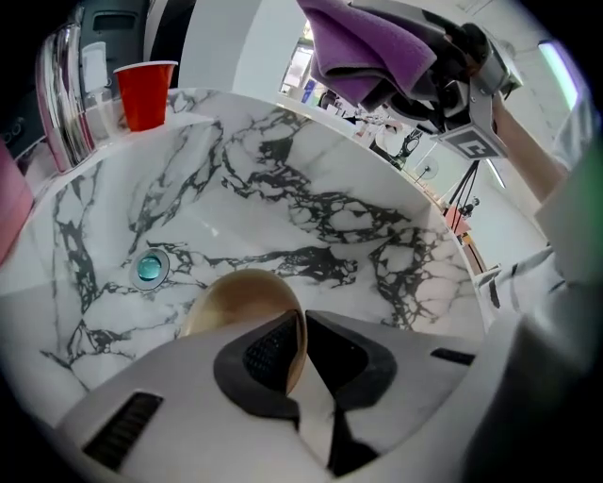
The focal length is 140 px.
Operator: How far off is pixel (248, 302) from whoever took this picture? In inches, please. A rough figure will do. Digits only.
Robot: 5
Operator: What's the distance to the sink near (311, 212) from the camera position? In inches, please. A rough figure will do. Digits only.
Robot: 9
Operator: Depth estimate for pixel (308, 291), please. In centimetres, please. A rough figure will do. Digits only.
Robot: 19
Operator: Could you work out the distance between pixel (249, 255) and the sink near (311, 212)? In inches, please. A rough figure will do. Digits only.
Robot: 4
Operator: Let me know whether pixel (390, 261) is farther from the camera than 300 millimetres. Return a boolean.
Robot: False
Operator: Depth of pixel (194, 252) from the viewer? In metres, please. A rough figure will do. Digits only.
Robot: 0.17
